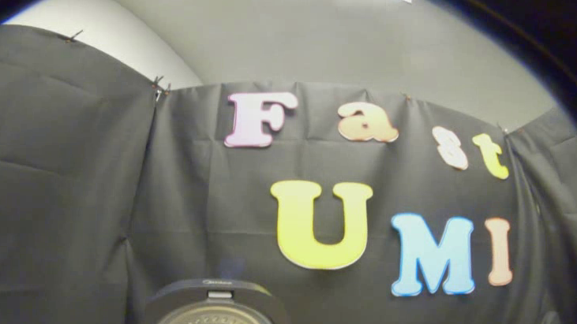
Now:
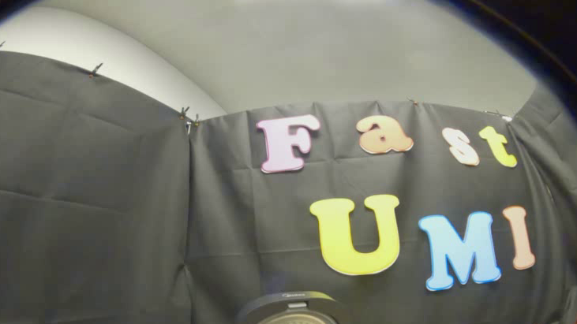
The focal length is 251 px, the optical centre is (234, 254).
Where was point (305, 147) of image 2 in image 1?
[277, 124]
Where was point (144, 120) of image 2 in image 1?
[110, 83]
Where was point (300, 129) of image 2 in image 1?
[275, 106]
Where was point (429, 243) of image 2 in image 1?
[400, 244]
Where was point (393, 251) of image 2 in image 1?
[358, 247]
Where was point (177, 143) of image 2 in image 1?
[140, 110]
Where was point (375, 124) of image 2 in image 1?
[359, 111]
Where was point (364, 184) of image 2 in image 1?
[336, 170]
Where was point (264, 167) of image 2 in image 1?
[228, 140]
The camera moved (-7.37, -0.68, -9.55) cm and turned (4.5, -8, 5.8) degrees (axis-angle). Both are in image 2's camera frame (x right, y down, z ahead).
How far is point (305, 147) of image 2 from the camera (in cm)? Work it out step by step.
Same point in image 1: (277, 124)
Lens distortion: too large to triangulate
Depth ≈ 99.6 cm
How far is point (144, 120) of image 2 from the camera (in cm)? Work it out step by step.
Same point in image 1: (110, 83)
Lens distortion: too large to triangulate
Depth ≈ 96.2 cm
